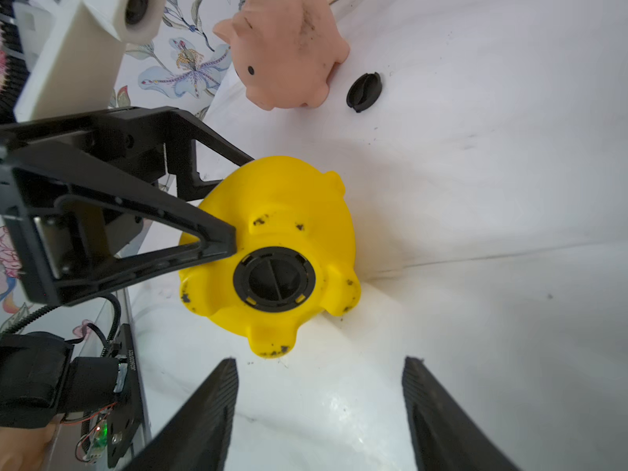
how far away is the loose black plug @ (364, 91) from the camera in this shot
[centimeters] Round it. 24
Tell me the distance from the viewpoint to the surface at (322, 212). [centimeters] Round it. 14
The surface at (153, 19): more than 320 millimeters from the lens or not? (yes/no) no
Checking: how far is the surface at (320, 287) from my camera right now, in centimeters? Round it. 15
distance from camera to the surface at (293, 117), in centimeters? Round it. 32
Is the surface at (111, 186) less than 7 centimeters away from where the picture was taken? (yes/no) no
